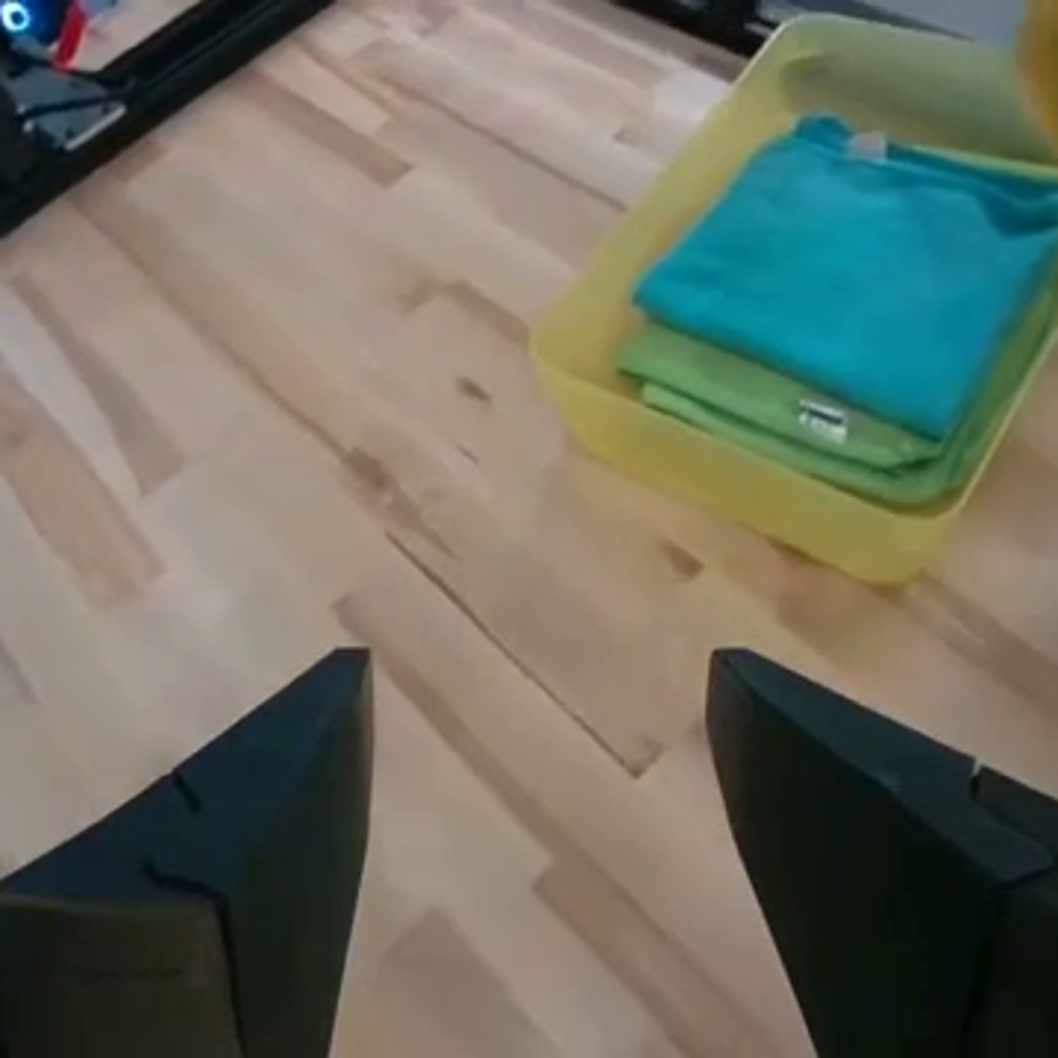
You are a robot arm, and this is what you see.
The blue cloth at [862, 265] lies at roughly 44cm from the camera.
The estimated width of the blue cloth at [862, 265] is 15cm.
